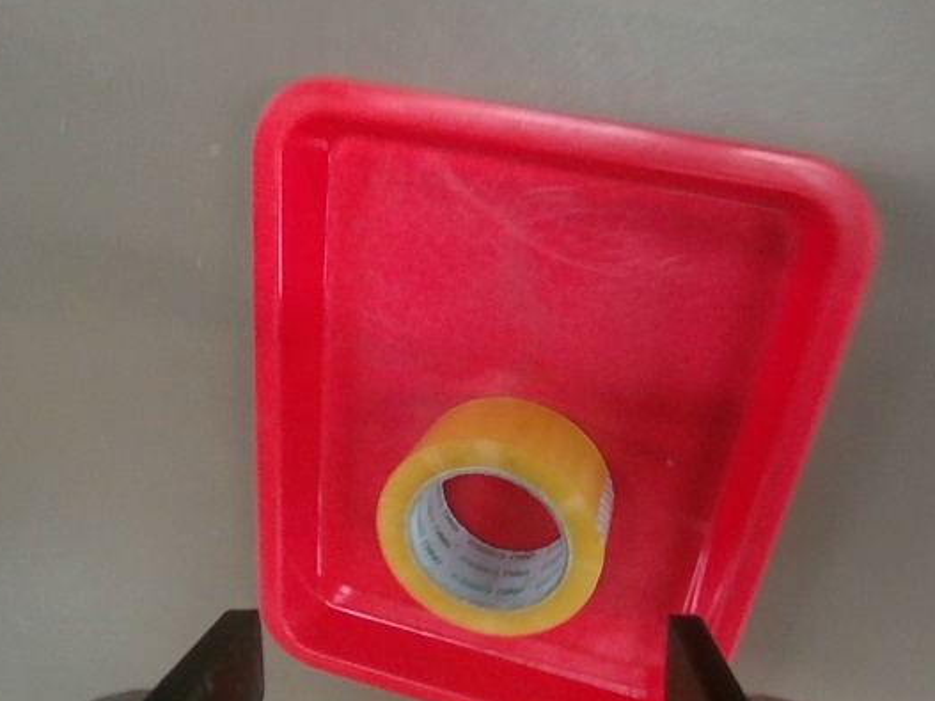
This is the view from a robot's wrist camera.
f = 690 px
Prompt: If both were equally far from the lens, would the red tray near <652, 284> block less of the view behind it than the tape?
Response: no

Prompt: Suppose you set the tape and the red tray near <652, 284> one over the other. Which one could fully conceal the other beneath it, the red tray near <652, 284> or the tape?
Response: the red tray

